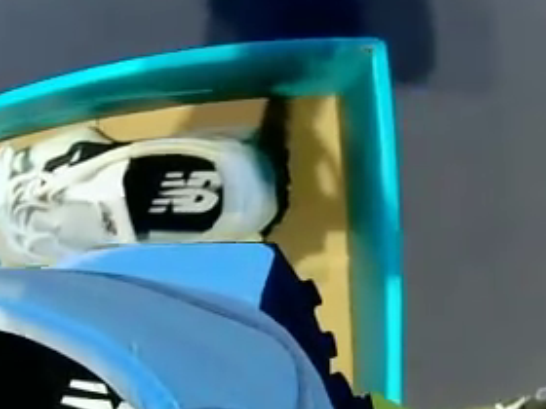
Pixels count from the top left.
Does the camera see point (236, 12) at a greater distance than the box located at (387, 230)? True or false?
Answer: True
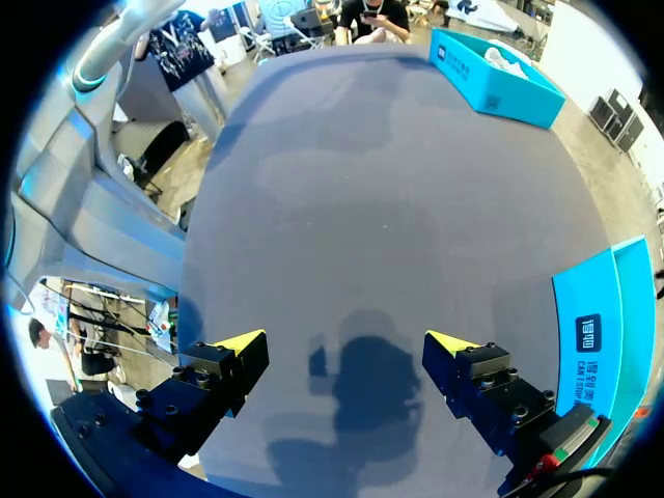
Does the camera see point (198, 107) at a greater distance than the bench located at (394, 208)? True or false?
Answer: True
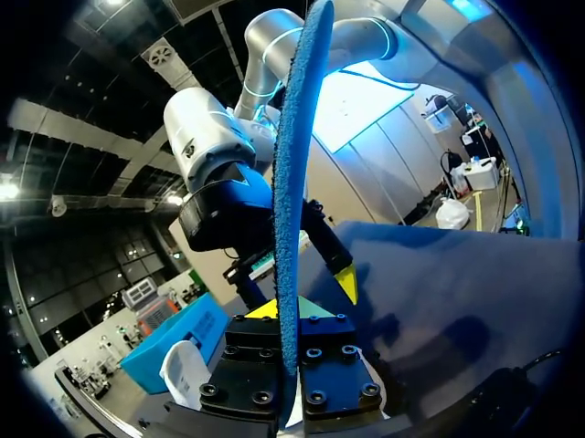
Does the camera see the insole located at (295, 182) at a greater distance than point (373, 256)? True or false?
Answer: False
